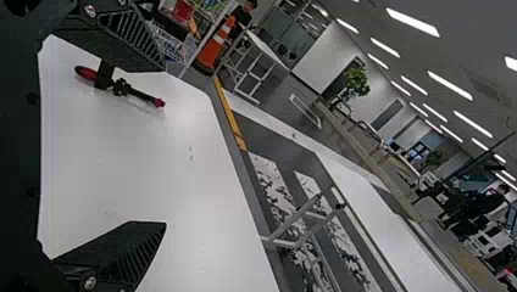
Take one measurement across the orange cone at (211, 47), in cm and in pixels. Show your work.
Physical span ≈ 57.2 cm
Edge pixels: (203, 66), (223, 24)
Span in pixels = √((223 - 203)² + (66 - 24)²) = 47 px
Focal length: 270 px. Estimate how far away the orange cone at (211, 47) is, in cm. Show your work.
Distance = focal length × physical span / span in pixels = 270 × 57.2 / 47 = 328.6 cm
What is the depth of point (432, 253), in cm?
455.0
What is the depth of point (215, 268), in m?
0.45
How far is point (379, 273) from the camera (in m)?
2.63
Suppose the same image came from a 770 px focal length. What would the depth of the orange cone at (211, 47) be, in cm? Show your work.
Distance = focal length × physical span / span in pixels = 770 × 57.2 / 47 = 937.1 cm
